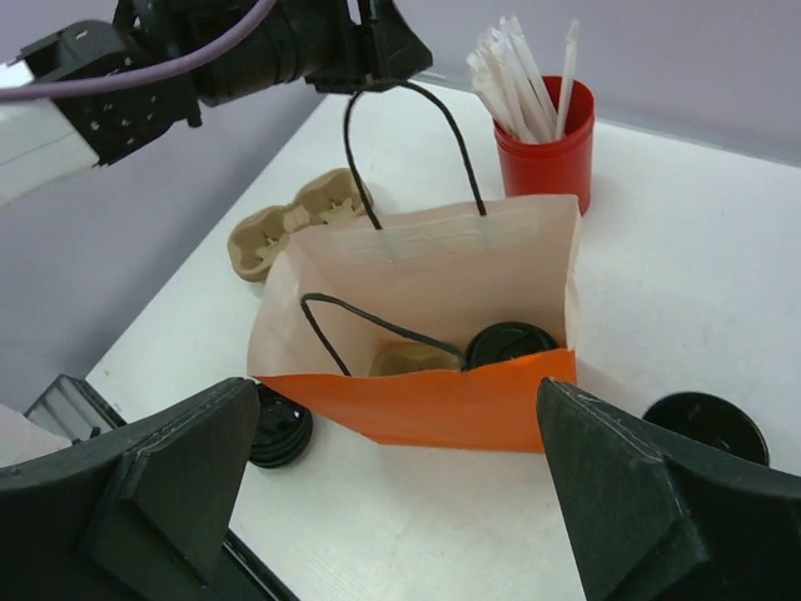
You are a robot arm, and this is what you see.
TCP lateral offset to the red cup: 169 millimeters to the right
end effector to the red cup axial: 366 millimeters
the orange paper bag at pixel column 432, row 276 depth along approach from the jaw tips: 199 millimeters
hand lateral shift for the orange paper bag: 32 millimeters to the right
